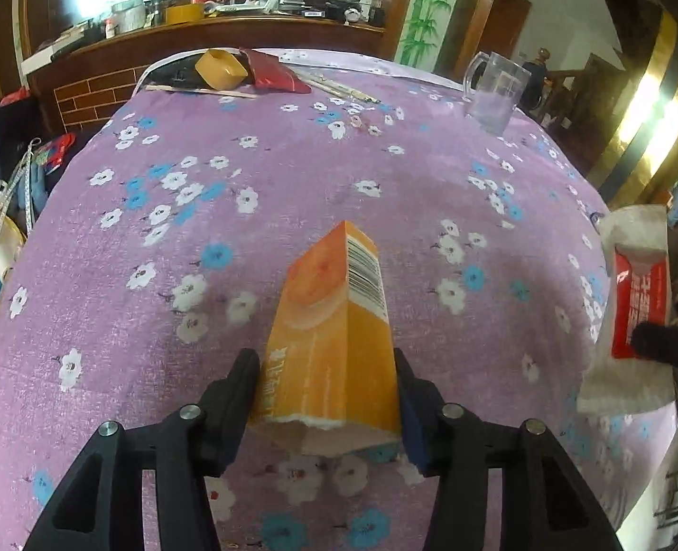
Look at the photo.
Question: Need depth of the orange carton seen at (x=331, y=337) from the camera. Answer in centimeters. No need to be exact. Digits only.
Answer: 10

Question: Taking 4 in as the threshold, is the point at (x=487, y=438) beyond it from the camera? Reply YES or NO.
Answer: NO

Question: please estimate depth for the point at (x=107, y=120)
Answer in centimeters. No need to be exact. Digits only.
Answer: 62

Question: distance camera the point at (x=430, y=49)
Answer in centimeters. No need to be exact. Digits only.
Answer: 75

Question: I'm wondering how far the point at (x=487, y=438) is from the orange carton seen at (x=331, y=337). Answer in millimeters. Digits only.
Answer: 62

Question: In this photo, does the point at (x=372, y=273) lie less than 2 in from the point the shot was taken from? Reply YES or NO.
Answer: NO

